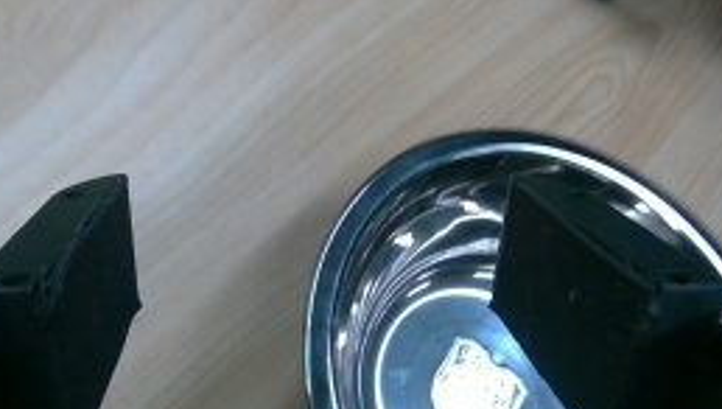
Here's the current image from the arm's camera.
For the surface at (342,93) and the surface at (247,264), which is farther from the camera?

The surface at (342,93), by depth.

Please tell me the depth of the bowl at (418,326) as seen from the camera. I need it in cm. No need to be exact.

Roughly 20 cm.

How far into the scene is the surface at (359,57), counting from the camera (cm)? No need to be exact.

The camera is 25 cm from the surface at (359,57).

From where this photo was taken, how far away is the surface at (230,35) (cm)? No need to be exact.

It's roughly 24 cm from the lens.

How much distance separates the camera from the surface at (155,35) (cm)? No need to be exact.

Estimated at 22 cm.

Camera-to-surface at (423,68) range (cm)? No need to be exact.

It's 26 cm away.

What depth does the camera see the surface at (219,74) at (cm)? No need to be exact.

23 cm, roughly.

